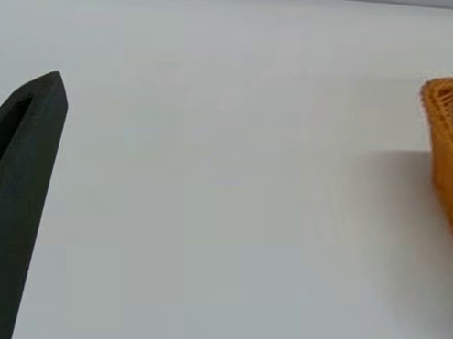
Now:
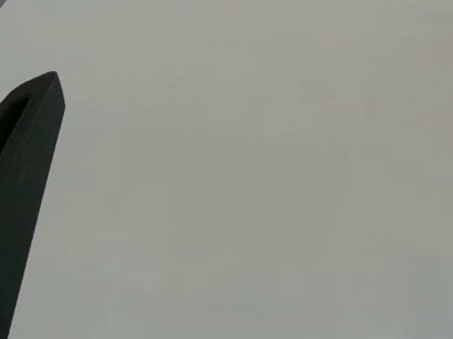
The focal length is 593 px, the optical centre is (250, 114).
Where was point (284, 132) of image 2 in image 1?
[173, 204]
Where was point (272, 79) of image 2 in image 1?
[163, 149]
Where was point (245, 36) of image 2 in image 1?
[139, 104]
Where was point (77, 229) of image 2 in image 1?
out of view
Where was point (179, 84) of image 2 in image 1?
[77, 159]
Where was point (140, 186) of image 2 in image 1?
[42, 267]
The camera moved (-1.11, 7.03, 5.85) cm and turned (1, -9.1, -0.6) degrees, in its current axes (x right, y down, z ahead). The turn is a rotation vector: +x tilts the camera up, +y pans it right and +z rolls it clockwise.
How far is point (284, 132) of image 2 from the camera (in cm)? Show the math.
Match in image 1: (173, 204)
Lens distortion: small
Without the rotation = (173, 204) rotated by (-1, 9.1, 0.6) degrees = (267, 214)
Parallax in y = 214 - 132 = 82 px
Pixels from centre = 214 - 114 = 100 px
Depth = (focal length * move down - pixels from centre * move ahead) / parallax = (593 * 7.03 - 100 * 5.85) / 82 = (4168.79 - 585) / 82 = 3583.79 / 82 = 43.7 cm
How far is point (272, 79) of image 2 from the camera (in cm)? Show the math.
Match in image 1: (163, 149)
Lens distortion: small
Without the rotation = (163, 149) rotated by (-1, 9.1, 0.6) degrees = (257, 159)
Parallax in y = 159 - 79 = 80 px
Pixels from centre = 159 - 114 = 45 px
Depth = (focal length * move down - pixels from centre * move ahead) / parallax = (593 * 7.03 - 45 * 5.85) / 80 = (4168.79 - 263.25) / 80 = 3905.54 / 80 = 48.8 cm
